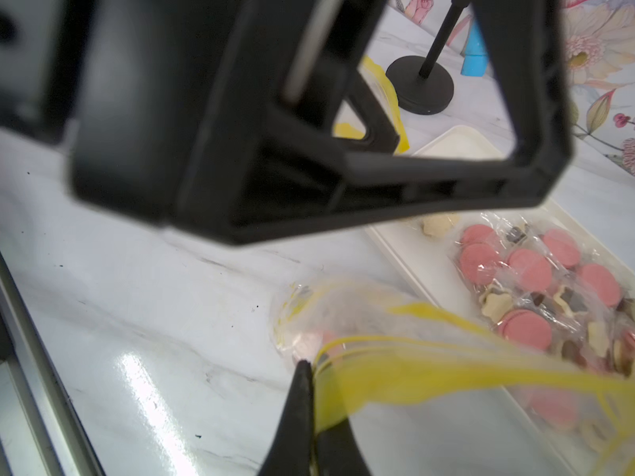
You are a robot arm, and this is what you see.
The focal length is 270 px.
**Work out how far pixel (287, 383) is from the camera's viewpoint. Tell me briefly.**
The camera is 26 centimeters from pixel (287, 383).

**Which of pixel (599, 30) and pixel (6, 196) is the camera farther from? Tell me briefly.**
It's pixel (599, 30).

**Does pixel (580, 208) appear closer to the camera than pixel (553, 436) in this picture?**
no

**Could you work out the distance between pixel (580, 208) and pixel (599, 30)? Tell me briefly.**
Roughly 23 centimeters in a straight line.

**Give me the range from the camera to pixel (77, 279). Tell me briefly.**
27 centimeters or so.

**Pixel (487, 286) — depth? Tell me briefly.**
About 30 centimeters.

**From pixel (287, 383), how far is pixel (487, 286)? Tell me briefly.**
About 23 centimeters.

